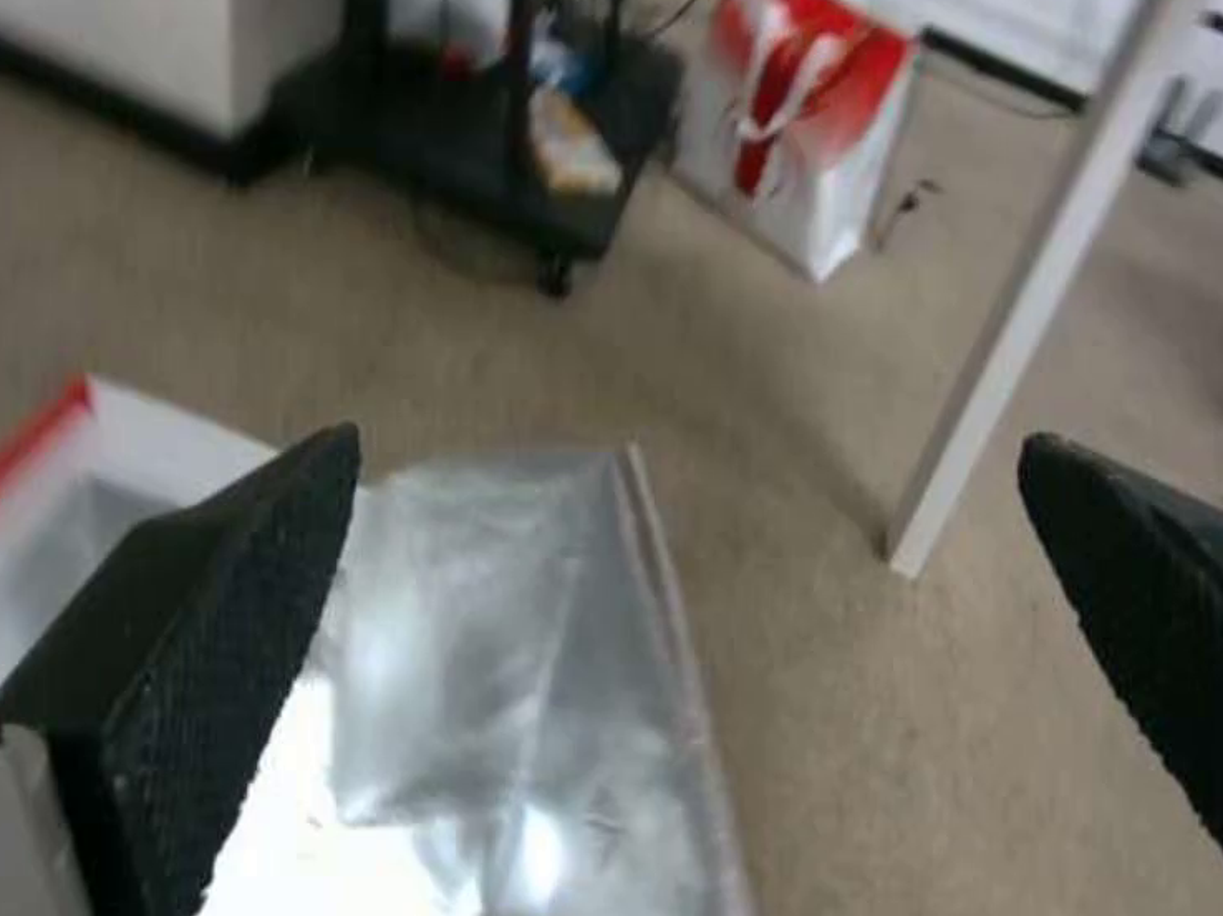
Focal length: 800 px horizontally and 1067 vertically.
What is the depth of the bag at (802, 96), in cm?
110.5
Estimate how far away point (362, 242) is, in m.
0.887
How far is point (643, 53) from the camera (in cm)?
132.3
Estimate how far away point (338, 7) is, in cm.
100.4
